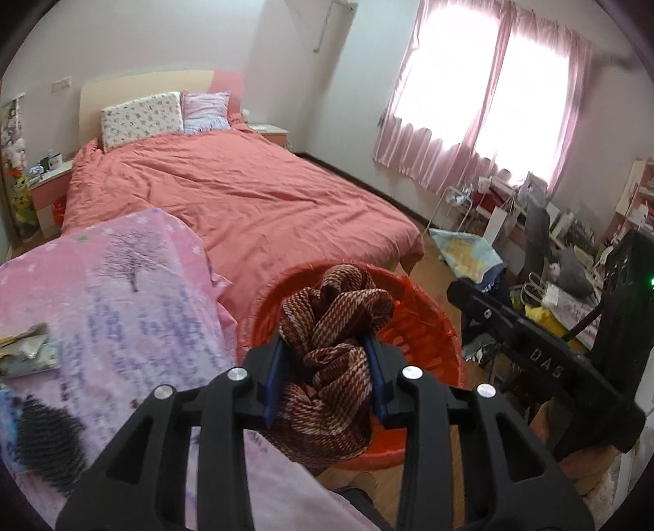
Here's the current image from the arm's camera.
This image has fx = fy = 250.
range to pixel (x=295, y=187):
43.6 in
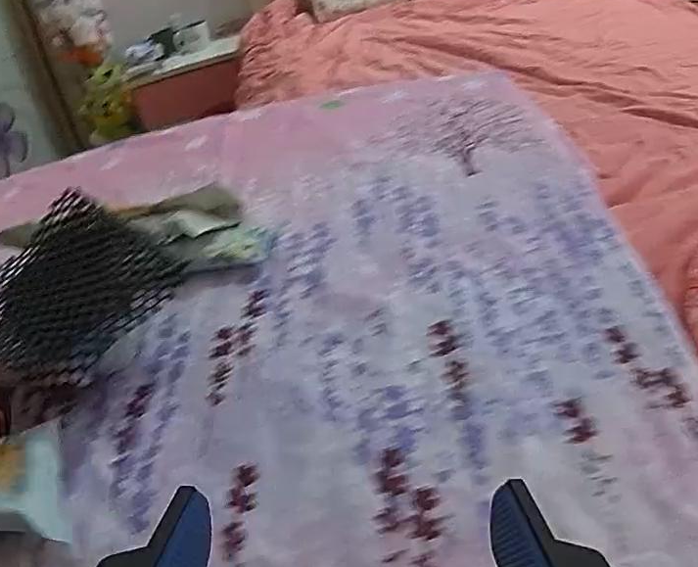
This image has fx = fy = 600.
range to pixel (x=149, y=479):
7.8 in
